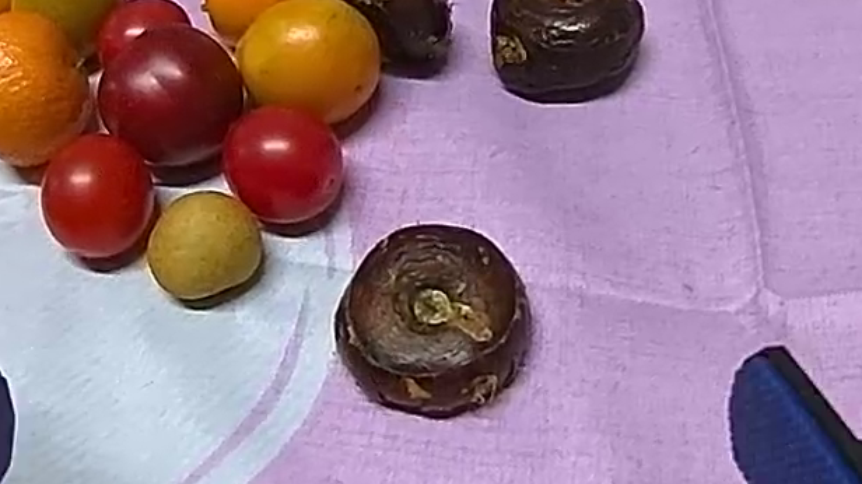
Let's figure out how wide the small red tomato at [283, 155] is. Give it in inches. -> 1.2 inches
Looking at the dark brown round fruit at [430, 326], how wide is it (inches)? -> 1.6 inches
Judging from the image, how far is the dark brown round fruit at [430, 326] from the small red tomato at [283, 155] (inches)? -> 2.3 inches
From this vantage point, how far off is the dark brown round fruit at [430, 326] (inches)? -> 7.0 inches
